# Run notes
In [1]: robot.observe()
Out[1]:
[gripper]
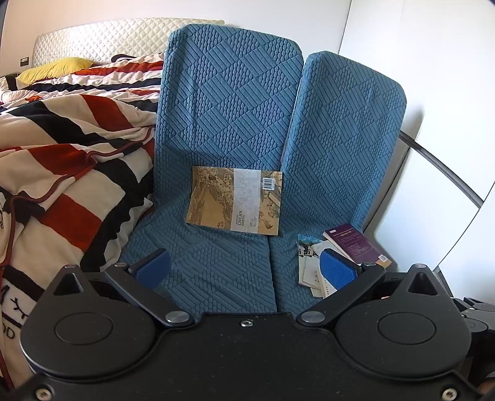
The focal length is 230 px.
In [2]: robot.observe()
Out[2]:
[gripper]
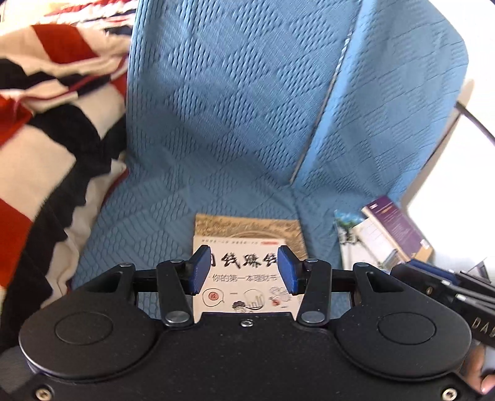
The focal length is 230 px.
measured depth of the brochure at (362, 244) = 42.4 centimeters.
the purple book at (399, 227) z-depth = 48.1 centimeters.
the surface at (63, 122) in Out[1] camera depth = 46.3 centimeters.
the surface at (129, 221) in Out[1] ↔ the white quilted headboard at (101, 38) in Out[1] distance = 181.2 centimeters.
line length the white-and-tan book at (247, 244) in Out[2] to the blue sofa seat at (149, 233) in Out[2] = 15.4 centimeters.
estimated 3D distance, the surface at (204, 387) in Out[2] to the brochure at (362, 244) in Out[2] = 46.2 centimeters.
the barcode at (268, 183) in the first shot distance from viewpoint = 66.9 centimeters.
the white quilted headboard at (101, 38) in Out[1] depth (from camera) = 130.2 centimeters.
